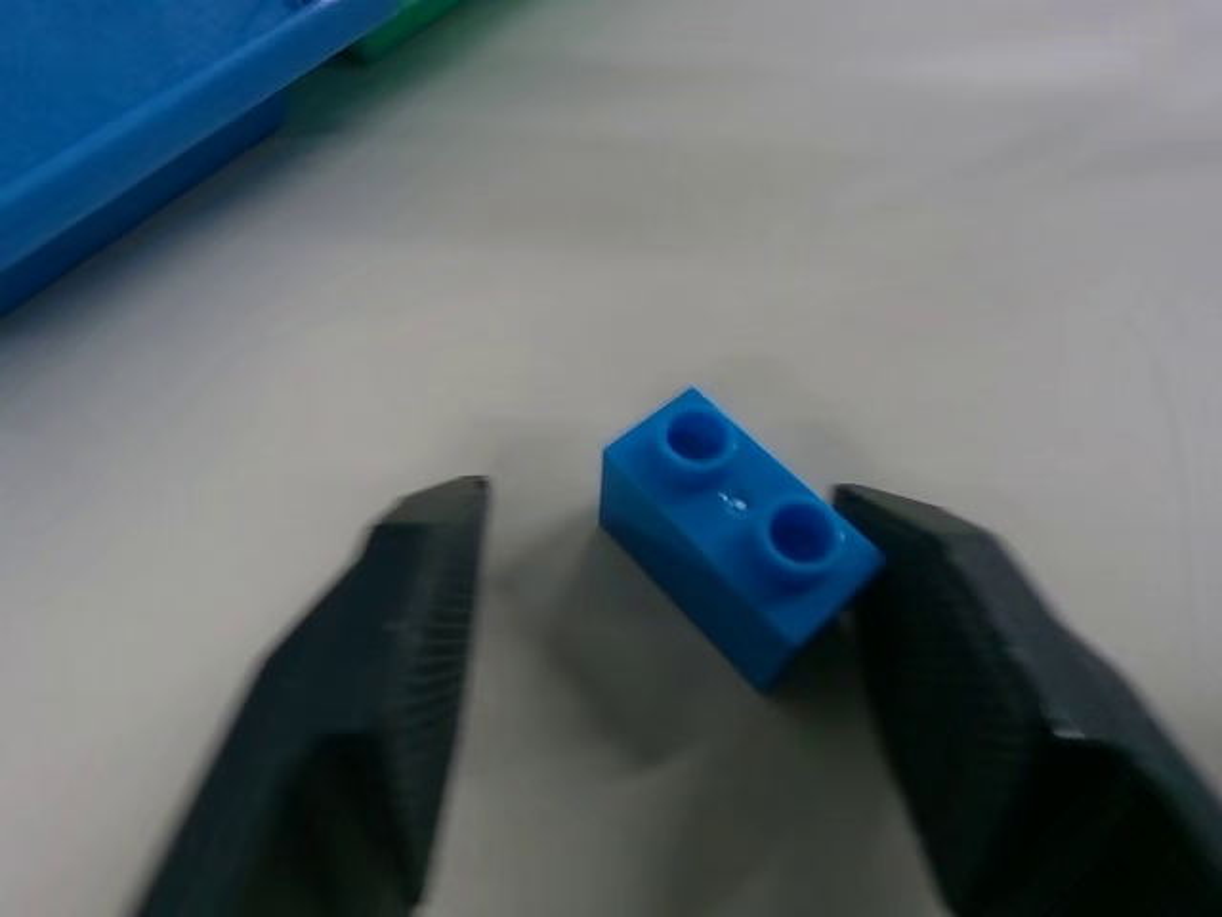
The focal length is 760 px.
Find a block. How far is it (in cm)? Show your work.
Pixel: (739, 532)
Endpoints: (619, 438), (823, 623)
Size in pixels = sqrt((823 - 619)^2 + (623 - 438)^2) = 275 px
Real size: about 3.2 cm
Depth = focal length * real size / size in pixels = 760 * 3.2 / 275 = 8.8 cm
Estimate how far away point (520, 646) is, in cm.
9.7
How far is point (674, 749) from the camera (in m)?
0.090
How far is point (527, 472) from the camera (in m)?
0.110
